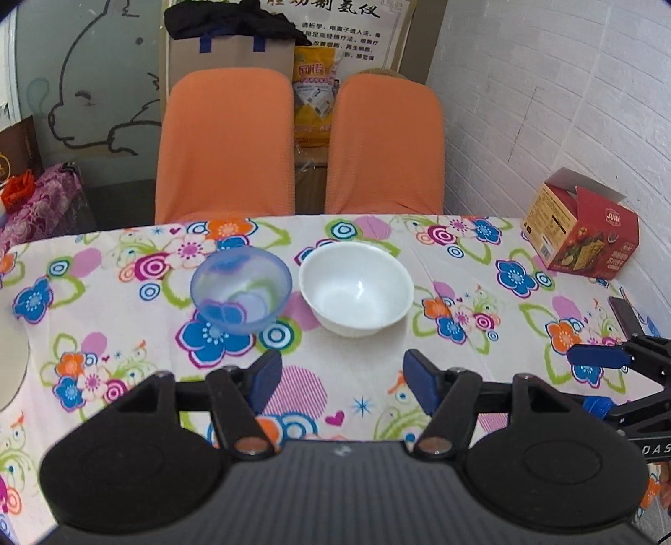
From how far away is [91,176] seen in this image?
1041 millimetres

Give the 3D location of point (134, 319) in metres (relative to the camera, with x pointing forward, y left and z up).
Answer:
(0.277, 0.227, -0.043)

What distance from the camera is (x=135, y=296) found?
29.5cm

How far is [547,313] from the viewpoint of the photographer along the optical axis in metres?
0.390

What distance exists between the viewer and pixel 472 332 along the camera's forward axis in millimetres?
345

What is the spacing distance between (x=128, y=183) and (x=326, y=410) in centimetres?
144.6

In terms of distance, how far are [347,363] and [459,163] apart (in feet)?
3.206

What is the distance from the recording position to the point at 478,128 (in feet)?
2.927

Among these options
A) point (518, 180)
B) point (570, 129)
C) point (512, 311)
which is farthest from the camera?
point (518, 180)

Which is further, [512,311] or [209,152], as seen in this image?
[209,152]

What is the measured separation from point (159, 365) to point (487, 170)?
0.995 meters

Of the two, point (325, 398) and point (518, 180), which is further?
point (518, 180)

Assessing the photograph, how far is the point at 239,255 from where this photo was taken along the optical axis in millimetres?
313

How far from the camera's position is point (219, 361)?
269 mm

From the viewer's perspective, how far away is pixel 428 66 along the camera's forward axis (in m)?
1.082

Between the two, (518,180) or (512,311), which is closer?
(512,311)

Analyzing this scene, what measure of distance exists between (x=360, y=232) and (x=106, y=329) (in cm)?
35.3

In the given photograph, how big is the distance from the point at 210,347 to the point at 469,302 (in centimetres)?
30.9

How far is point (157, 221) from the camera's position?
726mm

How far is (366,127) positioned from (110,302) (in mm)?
751

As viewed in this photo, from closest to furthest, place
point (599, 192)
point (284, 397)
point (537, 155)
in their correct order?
point (284, 397)
point (599, 192)
point (537, 155)

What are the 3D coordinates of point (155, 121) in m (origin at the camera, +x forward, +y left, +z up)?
(1.012, 0.804, 0.662)

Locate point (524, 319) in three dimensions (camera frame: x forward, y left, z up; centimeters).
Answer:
(37.4, -24.2, -5.5)
